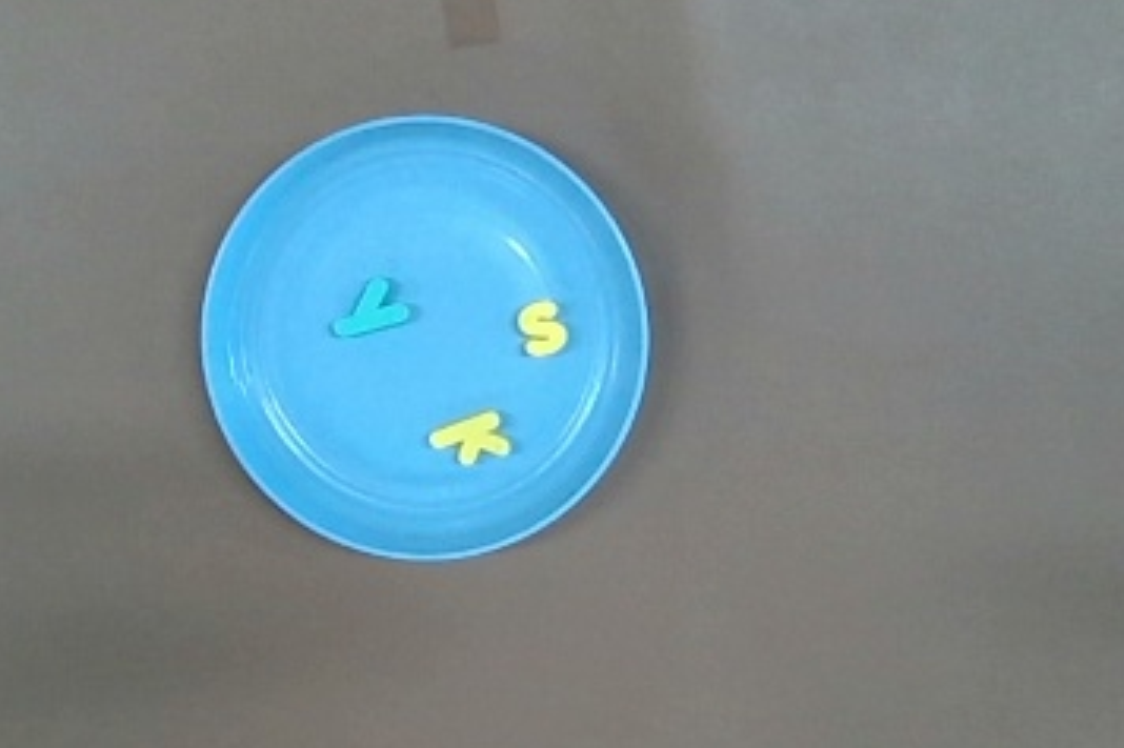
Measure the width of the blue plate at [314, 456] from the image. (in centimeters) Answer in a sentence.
The blue plate at [314, 456] is approximately 20.0 cm in width.
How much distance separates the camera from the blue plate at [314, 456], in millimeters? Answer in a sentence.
The range from the camera to the blue plate at [314, 456] is 565 mm.
